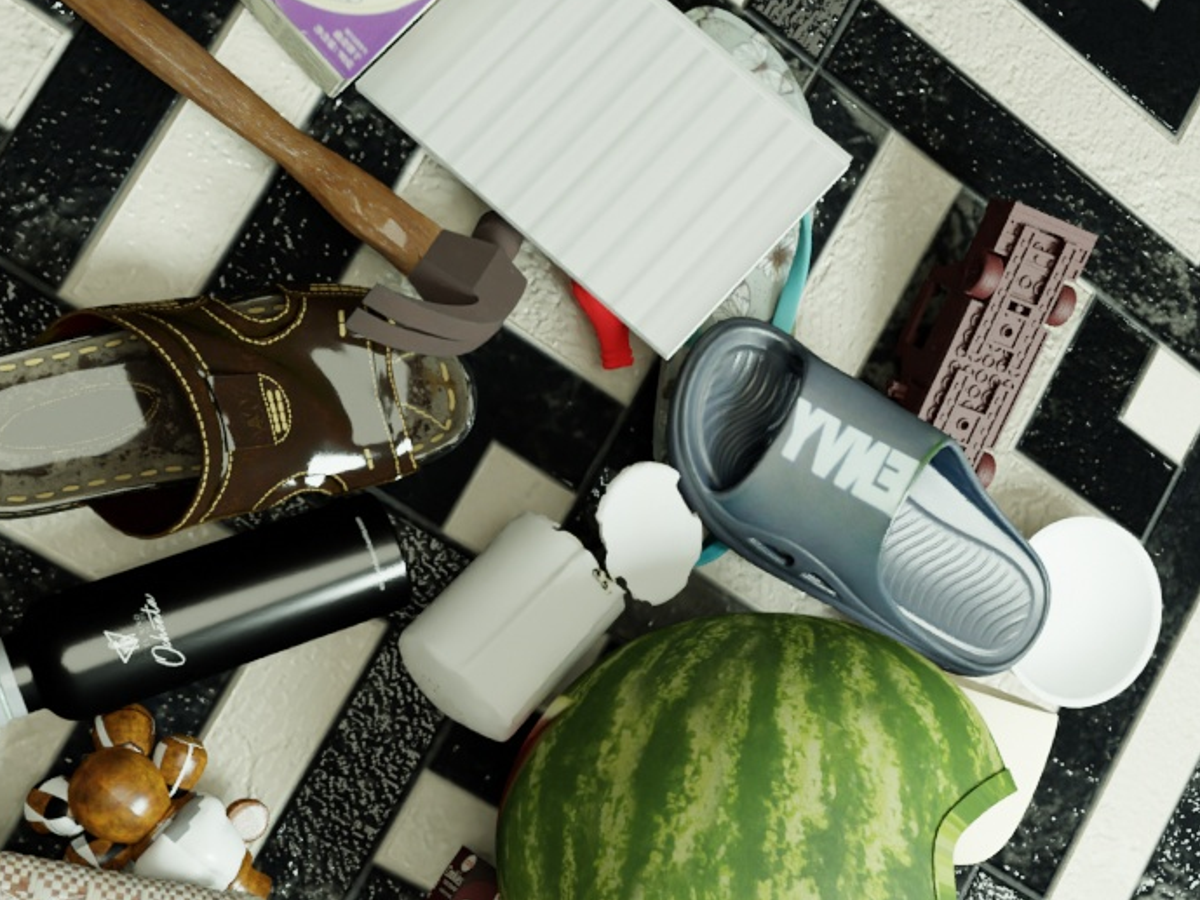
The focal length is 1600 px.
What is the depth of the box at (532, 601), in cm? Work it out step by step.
Edges: (423, 695), (678, 476)
Actual span across the view ~ 17.1 cm
Apparent span = sqrt((678 - 423)**2 + (695 - 476)**2) = 336 px
Depth = focal length * actual span / apparent span = 1600 * 17.1 / 336 = 81.4 cm
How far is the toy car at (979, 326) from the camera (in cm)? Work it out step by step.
Edges: (1094, 234), (977, 474)
Actual span across the view ~ 15.0 cm
Apparent span = sqrt((1094 - 977)**2 + (474 - 234)**2) = 267 px
Depth = focal length * actual span / apparent span = 1600 * 15.0 / 267 = 89.9 cm
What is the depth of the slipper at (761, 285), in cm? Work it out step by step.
Edges: (701, 7), (661, 459)
Actual span across the view ~ 24.0 cm
Apparent span = sqrt((701 - 661)**2 + (459 - 7)**2) = 454 px
Depth = focal length * actual span / apparent span = 1600 * 24.0 / 454 = 84.6 cm
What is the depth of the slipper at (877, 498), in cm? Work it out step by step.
Edges: (667, 380), (1044, 619)
Actual span across the view ~ 23.2 cm
Apparent span = sqrt((1044 - 667)**2 + (619 - 380)**2) = 446 px
Depth = focal length * actual span / apparent span = 1600 * 23.2 / 446 = 83.2 cm
